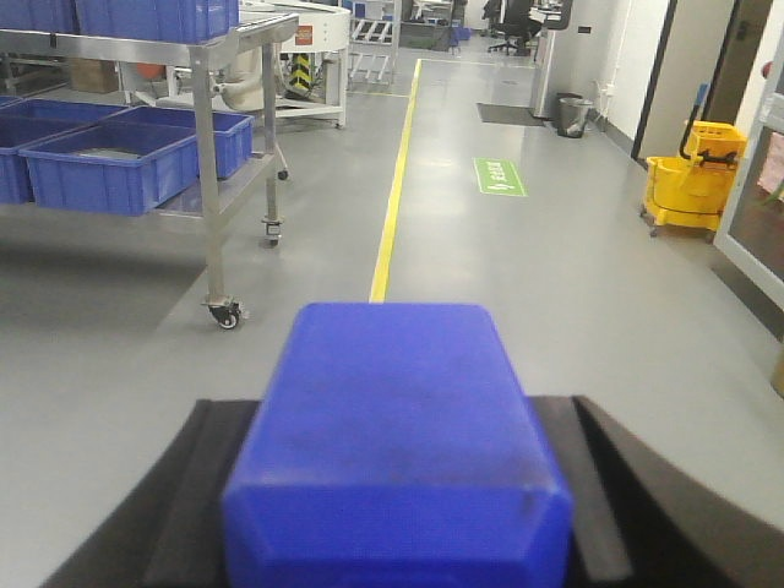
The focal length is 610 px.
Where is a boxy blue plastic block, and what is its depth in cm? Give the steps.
Location: (396, 466)
Opposite edges: (243, 445), (548, 445)
Size in the image = 548 - 243 = 305 px
Actual size ~ 3.9 cm
Distance from the camera = focal length * actual size / size in the image = 610 * 3.9 / 305 = 7.8 cm
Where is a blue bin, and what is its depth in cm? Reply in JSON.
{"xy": [75, 178], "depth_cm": 173.5}
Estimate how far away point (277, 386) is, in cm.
9.3
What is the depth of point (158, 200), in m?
1.817
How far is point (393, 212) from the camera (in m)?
3.159
